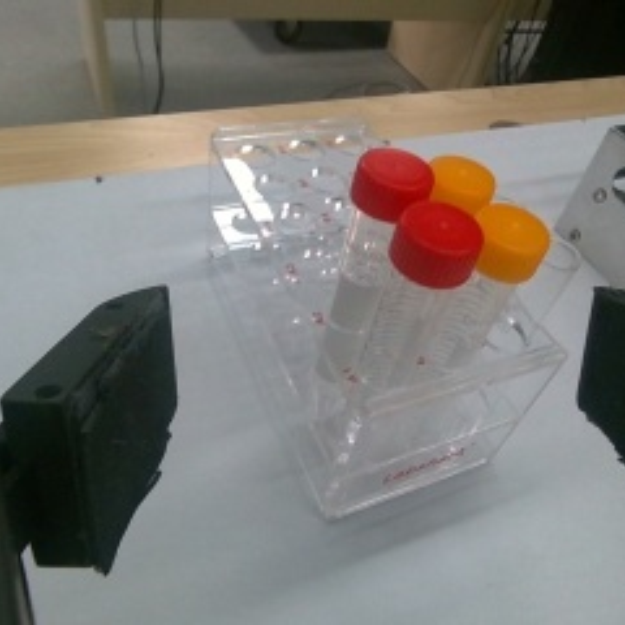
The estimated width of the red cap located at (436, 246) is 20 millimeters.
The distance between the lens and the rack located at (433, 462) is 212 millimeters.
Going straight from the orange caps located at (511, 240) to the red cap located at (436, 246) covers 28 millimeters.
